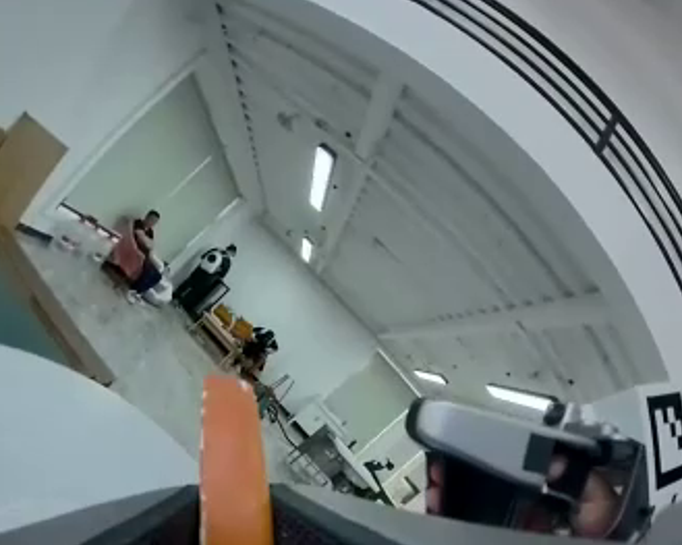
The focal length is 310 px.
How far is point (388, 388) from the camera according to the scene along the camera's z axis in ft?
19.618

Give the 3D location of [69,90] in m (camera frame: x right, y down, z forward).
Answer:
(-1.985, -1.644, 1.799)

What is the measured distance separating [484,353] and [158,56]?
186.87 inches

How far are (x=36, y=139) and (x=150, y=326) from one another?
8.106 ft

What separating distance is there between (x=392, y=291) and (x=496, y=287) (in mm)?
1963

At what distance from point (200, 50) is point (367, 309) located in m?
4.745

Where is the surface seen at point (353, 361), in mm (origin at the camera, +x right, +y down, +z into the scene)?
(279, 1641, 5866)

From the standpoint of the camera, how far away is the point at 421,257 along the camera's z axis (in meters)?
3.641

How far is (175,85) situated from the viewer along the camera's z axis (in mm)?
2875

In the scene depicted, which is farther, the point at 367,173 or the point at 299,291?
the point at 299,291

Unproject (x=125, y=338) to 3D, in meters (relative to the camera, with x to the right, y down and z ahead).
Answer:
(-2.030, 0.590, 2.456)

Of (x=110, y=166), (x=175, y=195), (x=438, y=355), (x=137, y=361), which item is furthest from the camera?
(x=438, y=355)

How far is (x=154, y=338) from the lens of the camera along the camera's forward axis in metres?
3.154

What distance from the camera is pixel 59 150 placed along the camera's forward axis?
6.500 feet

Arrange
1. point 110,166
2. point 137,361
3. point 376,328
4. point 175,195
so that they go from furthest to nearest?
point 376,328, point 175,195, point 110,166, point 137,361

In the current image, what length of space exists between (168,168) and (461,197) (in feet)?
11.102

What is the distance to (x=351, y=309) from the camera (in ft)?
19.594

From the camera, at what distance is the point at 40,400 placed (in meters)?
0.181

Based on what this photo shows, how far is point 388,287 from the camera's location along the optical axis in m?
4.831

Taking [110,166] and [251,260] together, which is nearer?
[110,166]

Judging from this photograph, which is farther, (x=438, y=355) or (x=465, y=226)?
(x=438, y=355)

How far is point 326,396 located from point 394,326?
179.4 cm

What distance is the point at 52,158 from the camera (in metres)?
1.954
